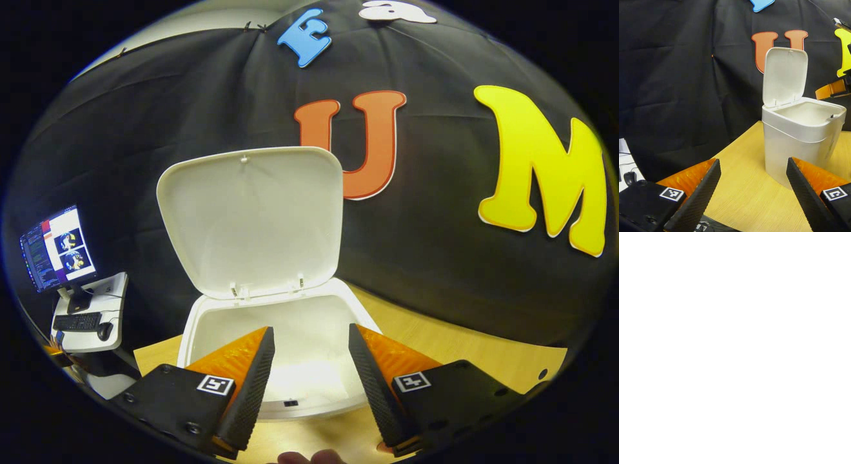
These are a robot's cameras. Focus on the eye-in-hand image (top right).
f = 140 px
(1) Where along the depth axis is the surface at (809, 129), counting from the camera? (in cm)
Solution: 23.3 cm.
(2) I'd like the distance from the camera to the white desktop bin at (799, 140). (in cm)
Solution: 25.6 cm.
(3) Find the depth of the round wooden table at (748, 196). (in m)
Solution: 0.355 m.
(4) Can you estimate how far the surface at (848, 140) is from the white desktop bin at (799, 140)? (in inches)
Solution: 19.7 in.
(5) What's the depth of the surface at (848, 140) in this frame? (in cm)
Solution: 51.0 cm.
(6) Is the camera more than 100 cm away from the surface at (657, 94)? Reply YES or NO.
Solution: NO.
